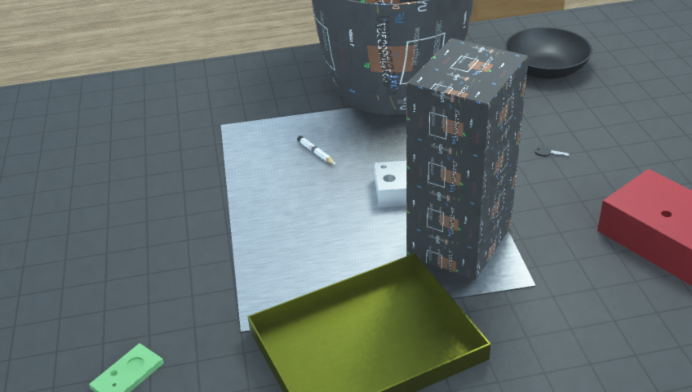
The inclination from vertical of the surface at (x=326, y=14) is 3 deg.
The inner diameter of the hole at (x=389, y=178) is 1.7 centimeters.
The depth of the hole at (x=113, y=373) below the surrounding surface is 0.4 centimeters.
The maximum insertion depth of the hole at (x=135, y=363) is 0.3 centimeters.
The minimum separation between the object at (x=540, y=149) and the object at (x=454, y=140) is 16.3 centimeters.
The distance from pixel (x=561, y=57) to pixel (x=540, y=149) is 26.7 centimeters.
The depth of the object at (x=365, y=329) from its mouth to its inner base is 2.3 centimeters.
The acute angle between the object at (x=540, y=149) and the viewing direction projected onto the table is 67 deg.
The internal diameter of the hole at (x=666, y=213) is 1.2 centimeters.
